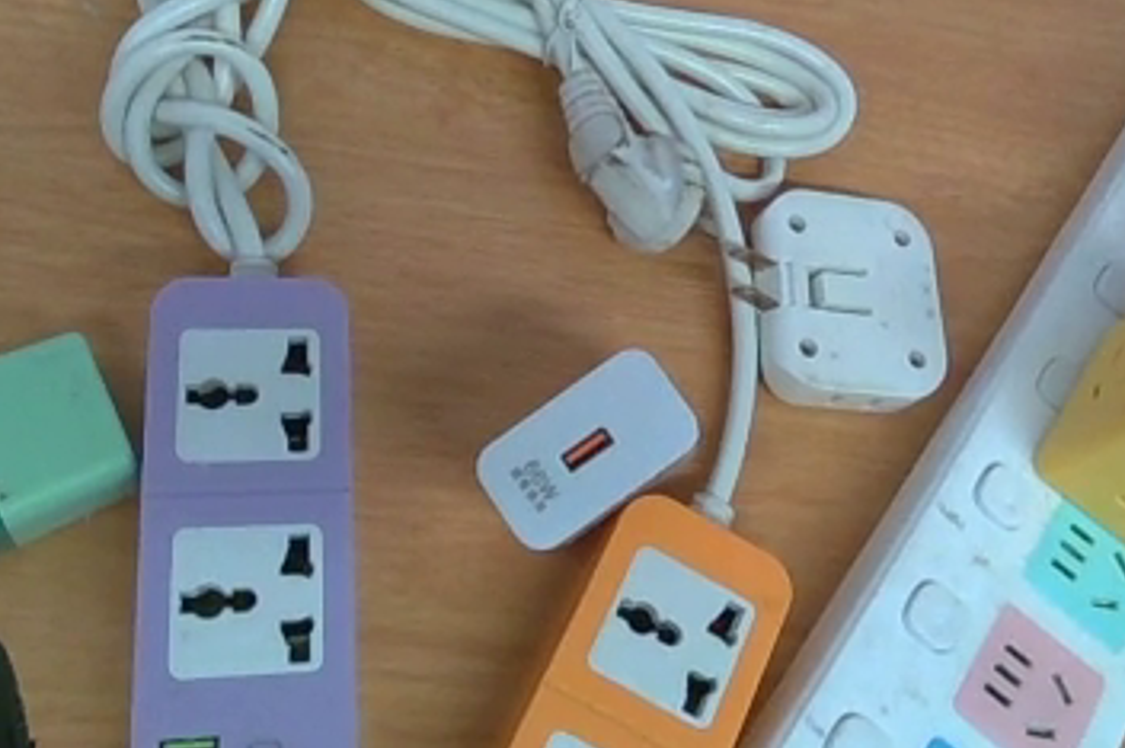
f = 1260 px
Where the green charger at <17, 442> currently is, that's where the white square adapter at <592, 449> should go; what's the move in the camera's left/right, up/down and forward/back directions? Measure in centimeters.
left by 13, up by 0, back by 0
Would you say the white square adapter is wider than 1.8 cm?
yes
